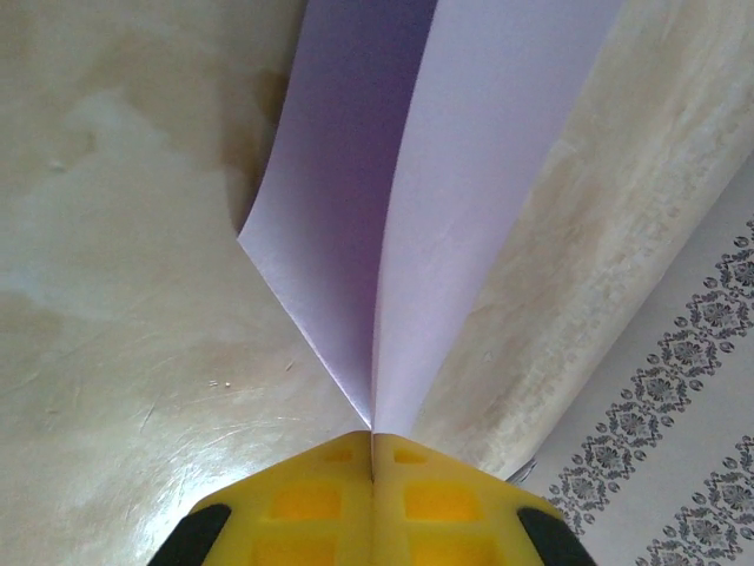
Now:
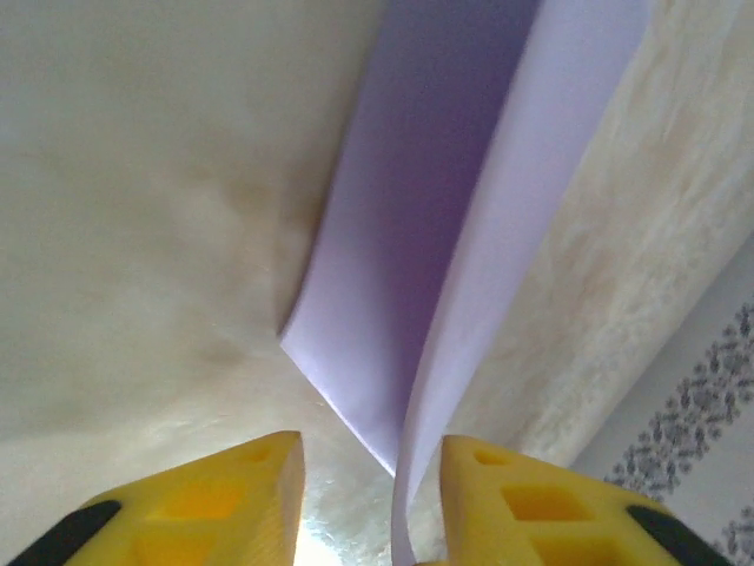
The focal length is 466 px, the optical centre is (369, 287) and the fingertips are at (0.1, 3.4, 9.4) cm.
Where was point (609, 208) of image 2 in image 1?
[599, 124]
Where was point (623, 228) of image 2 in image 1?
[613, 156]
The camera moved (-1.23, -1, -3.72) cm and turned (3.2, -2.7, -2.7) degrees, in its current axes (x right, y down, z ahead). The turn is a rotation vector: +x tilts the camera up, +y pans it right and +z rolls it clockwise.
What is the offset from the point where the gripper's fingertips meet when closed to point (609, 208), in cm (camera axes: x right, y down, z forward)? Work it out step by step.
Same point in image 1: (599, 124)
Lens distortion: small
Corrected for the turn = (599, 124) rotated by (-3.2, 2.7, 2.7) degrees = (630, 161)
Disparity in y = 161 - 208 = -47 px
Pixels from centre = 161 - 287 = -126 px
Depth = (focal length × move down - pixels from centre × move ahead) / disparity = (466 × (-1) - (-126) × (-3.72)) / (-47) = (-466 - 468.72) / (-47) = -934.72 / (-47) = 19.9 cm
Right of the camera ≈ 10.4 cm
Down from the camera ≈ -3.4 cm
From the fingertips = (right, down, depth) - fingertips = (10.4, -3.4, 19.9) - (0.1, 3.4, 9.4) = (10.3, -6.8, 10.5) cm
If I closed now, would that point be between the fingertips? no
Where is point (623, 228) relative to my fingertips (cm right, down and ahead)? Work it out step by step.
Same point in image 1: (613, 156)
Lens distortion: small
Corrected for the turn = (613, 156) rotated by (-3.2, 2.7, 2.7) degrees = (644, 193)
Disparity in y = 193 - 228 = -35 px
Pixels from centre = 193 - 287 = -94 px
Depth = (focal length × move down - pixels from centre × move ahead) / disparity = (466 × (-1) - (-94) × (-3.72)) / (-35) = (-466 - 349.68) / (-35) = -815.68 / (-35) = 23.3 cm
Right of the camera ≈ 12.9 cm
Down from the camera ≈ -3.0 cm
From the fingertips = (right, down, depth) - fingertips = (12.9, -3.0, 23.3) - (0.1, 3.4, 9.4) = (12.8, -6.4, 13.9) cm
If I closed now, would that point be between the fingertips? no
